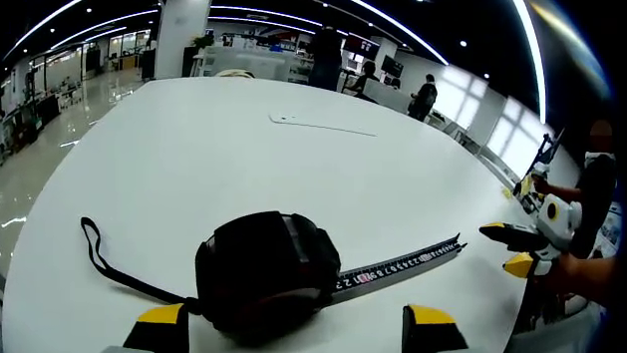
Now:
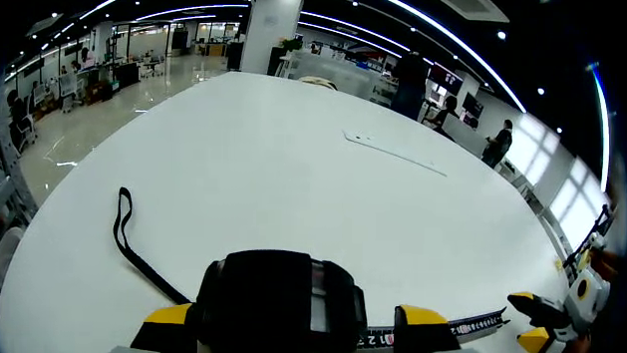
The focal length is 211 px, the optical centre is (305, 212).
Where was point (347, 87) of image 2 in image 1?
[264, 72]
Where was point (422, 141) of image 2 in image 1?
[346, 109]
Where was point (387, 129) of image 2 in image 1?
[309, 104]
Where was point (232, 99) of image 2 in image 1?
[159, 107]
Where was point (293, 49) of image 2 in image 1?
[205, 45]
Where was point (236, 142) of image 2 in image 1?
[174, 147]
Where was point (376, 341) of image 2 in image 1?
[351, 282]
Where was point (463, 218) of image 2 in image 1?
[397, 169]
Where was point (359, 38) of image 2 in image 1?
[270, 22]
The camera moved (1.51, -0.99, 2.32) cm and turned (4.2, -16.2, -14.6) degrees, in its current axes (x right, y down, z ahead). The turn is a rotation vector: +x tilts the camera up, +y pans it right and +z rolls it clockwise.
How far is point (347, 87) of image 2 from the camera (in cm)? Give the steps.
In image 1: (264, 72)
Lens distortion: too large to triangulate
Depth by eye ≈ 99.8 cm
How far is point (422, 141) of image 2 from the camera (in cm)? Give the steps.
In image 1: (346, 109)
Lens distortion: too large to triangulate
Depth by eye ≈ 62.2 cm
